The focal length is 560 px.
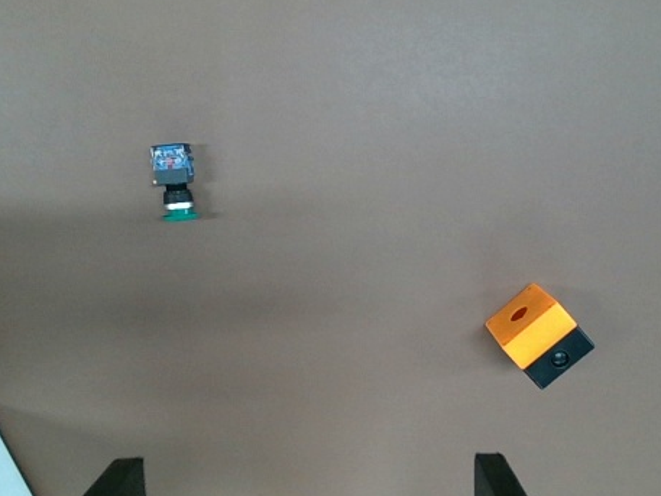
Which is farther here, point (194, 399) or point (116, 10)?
point (194, 399)

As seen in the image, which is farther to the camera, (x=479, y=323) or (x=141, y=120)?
(x=479, y=323)

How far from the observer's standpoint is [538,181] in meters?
0.591

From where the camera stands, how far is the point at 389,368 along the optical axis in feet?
2.101

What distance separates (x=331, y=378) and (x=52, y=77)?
1.432 ft

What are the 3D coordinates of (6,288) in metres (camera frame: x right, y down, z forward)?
(-0.360, 0.046, 0.629)

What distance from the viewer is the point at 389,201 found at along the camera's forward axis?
1.967ft

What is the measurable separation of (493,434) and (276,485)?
26.9 cm

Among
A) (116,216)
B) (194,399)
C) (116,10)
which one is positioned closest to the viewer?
(116,10)

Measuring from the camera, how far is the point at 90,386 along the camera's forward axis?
0.652 m

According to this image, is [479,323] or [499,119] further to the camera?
[479,323]

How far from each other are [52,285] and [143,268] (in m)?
0.105

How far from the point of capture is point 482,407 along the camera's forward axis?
649mm

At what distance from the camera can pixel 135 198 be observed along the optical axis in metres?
0.605

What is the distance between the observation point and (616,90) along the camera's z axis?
0.569 meters

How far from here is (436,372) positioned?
64.0 centimetres

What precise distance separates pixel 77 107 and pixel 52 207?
110 mm

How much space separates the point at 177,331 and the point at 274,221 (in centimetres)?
16.9

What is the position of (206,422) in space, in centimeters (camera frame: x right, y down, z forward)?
(-14.7, 20.7, 66.0)

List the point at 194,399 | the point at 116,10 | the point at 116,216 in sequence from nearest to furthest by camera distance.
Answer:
the point at 116,10
the point at 116,216
the point at 194,399

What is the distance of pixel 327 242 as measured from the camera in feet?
2.003

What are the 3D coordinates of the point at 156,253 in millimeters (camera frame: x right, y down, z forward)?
(-189, 7, 617)

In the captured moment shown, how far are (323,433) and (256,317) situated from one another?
0.534ft
